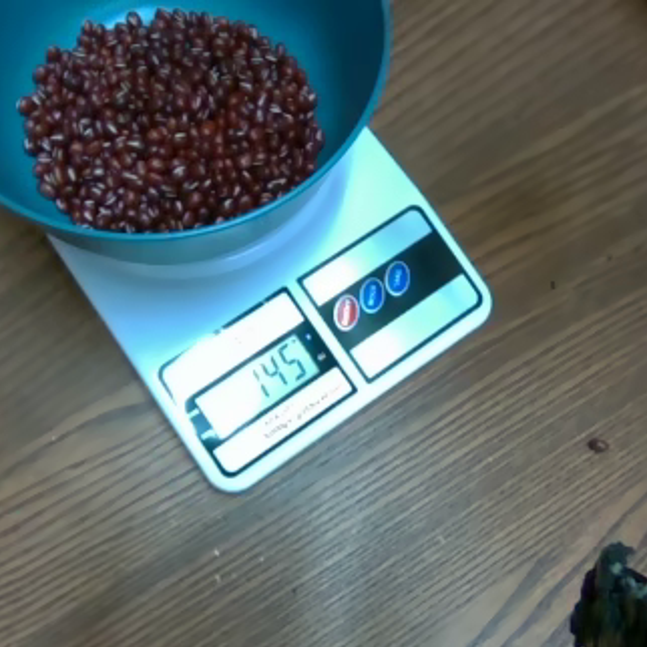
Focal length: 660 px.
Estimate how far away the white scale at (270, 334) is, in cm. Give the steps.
Physical span ≈ 15.1 cm
Edge pixels: (139, 372), (415, 188)
Span in pixels = √((415 - 139)² + (372 - 188)²) = 332 px
Depth = focal length · physical span / span in pixels = 660 · 15.1 / 332 = 30.0 cm
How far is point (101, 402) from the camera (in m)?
0.294
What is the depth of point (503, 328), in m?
0.310
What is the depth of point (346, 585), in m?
0.279
